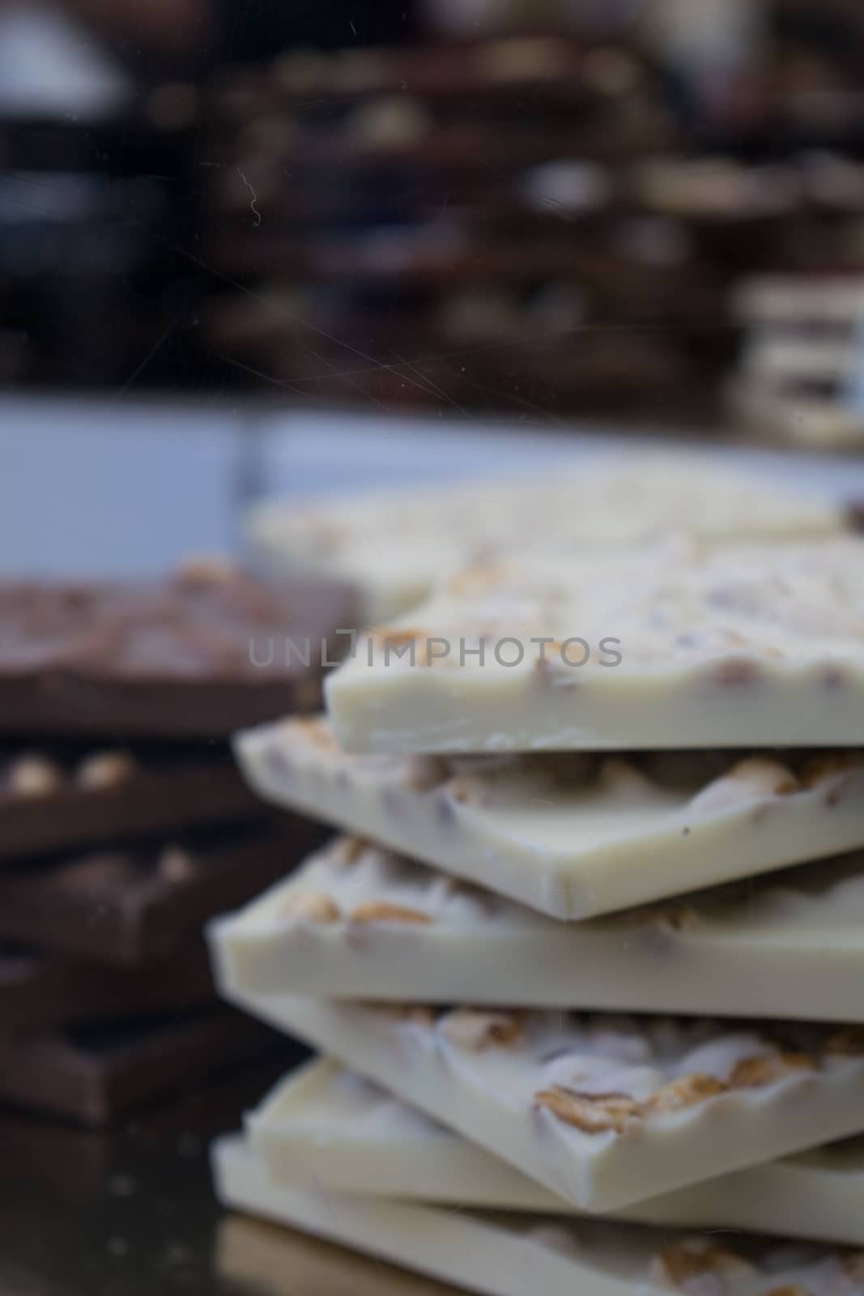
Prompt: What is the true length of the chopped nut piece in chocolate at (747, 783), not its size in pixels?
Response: I'd say 16 mm.

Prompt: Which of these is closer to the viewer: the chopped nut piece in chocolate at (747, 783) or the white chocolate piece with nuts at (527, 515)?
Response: The chopped nut piece in chocolate is in front.

